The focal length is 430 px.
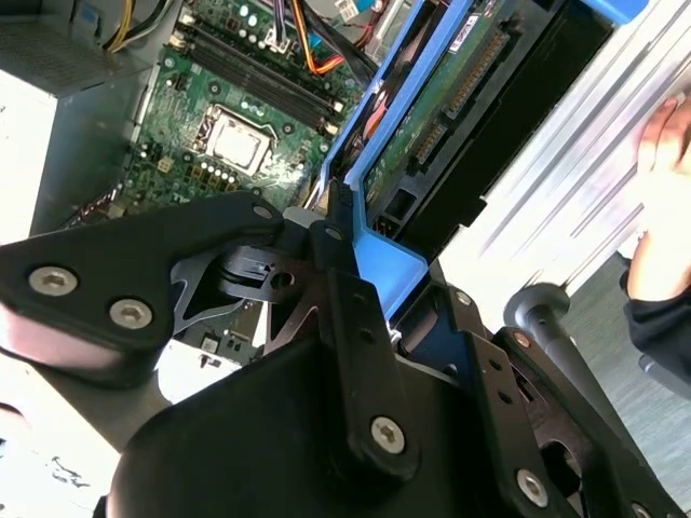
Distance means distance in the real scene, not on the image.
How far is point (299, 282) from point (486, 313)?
476mm

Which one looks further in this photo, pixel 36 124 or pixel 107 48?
pixel 107 48

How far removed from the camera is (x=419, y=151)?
0.13 metres

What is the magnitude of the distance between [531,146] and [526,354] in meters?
0.38

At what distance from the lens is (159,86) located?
1.276 ft

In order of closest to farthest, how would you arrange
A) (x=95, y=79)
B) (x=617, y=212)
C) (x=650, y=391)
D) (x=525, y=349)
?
1. (x=525, y=349)
2. (x=95, y=79)
3. (x=617, y=212)
4. (x=650, y=391)

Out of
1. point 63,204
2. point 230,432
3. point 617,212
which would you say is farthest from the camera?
point 617,212

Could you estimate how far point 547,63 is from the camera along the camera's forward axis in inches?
4.27

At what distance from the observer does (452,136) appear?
0.12 metres

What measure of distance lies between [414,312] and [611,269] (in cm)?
160.1

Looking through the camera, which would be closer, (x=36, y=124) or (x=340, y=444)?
(x=340, y=444)

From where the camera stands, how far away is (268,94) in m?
0.39

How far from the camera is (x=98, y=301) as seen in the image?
0.07 metres

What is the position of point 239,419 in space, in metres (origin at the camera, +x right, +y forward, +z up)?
(-0.015, 0.062, -0.024)

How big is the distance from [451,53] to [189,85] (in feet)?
1.07

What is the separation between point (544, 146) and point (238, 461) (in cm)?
45.6

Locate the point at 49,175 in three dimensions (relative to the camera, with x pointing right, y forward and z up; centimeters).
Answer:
(-20.5, 29.4, 5.6)

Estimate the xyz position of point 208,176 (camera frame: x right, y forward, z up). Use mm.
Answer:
(-137, 432, 81)

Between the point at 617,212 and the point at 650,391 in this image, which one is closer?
the point at 617,212

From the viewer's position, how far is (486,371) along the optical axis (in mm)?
90

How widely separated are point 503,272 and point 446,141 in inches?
16.58

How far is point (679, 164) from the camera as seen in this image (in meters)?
0.40

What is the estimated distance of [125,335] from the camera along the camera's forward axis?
6.3cm
